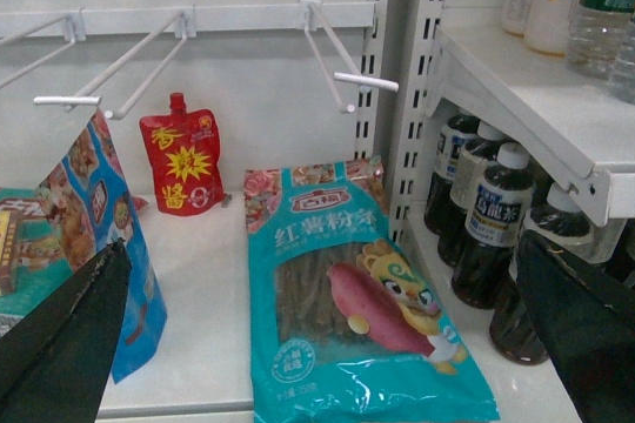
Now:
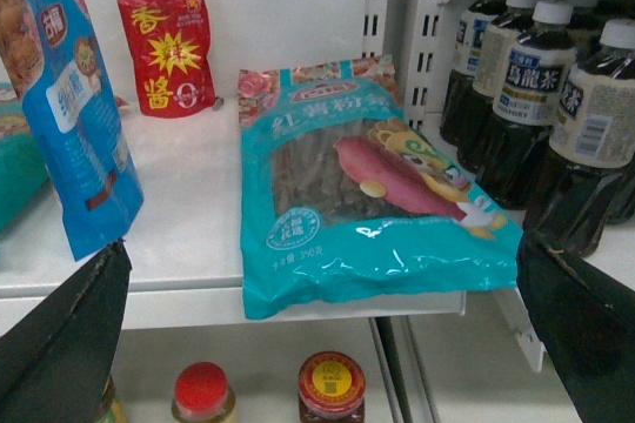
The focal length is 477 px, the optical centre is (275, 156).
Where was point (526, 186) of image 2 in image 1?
[493, 291]
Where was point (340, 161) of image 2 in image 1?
[332, 291]
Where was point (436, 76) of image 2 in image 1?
[421, 171]
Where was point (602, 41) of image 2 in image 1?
[548, 200]
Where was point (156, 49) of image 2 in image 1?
[173, 161]
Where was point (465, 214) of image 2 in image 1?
[433, 348]
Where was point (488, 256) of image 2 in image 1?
[450, 394]
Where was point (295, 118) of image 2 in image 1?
[295, 232]
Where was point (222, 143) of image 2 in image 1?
[232, 248]
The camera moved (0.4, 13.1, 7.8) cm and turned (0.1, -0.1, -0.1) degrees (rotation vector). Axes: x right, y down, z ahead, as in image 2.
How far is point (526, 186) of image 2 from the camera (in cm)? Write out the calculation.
In image 1: (493, 291)
Lens distortion: small
Without the rotation = (493, 291) rotated by (-0.1, 0.1, 0.1) degrees = (494, 292)
Parallax in y = 292 − 186 = 106 px
Pixels from centre = 292 − 156 = 136 px
Depth = (focal length × move down − pixels from centre × move ahead) / parallax = (477 × 13.1 − 136 × 7.8) / 106 = (6248.7 − 1060.8) / 106 = 5187.9 / 106 = 48.9 cm
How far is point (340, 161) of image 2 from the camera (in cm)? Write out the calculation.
In image 1: (332, 291)
Lens distortion: small
Without the rotation = (332, 291) rotated by (-0.1, 0.1, 0.1) degrees = (333, 292)
Parallax in y = 292 − 161 = 131 px
Pixels from centre = 292 − 156 = 136 px
Depth = (focal length × move down − pixels from centre × move ahead) / parallax = (477 × 13.1 − 136 × 7.8) / 131 = (6248.7 − 1060.8) / 131 = 5187.9 / 131 = 39.6 cm
